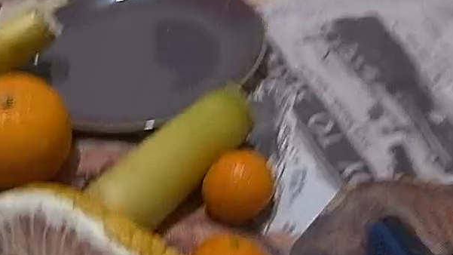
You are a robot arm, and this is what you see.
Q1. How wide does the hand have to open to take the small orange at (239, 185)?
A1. 3.6 centimetres

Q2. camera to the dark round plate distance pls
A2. 36.2 centimetres

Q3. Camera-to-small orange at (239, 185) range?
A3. 21.8 centimetres

